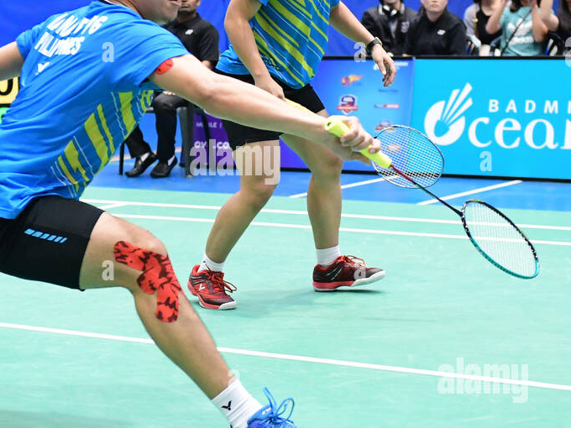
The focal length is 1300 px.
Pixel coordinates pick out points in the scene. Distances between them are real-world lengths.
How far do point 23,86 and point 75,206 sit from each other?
49 centimetres

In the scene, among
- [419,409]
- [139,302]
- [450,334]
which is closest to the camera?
[139,302]

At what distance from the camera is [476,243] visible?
4943mm

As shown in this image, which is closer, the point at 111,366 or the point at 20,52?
the point at 20,52

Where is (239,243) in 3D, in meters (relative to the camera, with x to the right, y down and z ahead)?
(-0.28, 0.18, 7.97)

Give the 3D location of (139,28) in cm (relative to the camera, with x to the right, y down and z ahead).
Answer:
(-42, -53, 371)

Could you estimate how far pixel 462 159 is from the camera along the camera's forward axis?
11298 millimetres

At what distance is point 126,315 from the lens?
5.96m

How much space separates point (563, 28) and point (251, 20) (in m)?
5.89

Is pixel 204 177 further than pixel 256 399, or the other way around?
pixel 204 177

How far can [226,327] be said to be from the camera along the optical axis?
5699 mm

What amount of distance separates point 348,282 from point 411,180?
212 centimetres

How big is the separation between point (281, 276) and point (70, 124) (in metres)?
3.26

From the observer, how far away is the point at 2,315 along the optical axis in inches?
234

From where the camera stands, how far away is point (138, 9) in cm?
399

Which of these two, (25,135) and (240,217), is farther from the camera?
(240,217)

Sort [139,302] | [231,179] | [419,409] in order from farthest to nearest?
[231,179], [419,409], [139,302]

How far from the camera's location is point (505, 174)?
11101mm

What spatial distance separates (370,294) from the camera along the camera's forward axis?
6.43m

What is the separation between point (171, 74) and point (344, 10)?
2.95m

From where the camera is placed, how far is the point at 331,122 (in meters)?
3.52

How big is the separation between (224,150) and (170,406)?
7.99 metres

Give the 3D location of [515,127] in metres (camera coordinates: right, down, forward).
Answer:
(1.94, -0.73, 11.05)
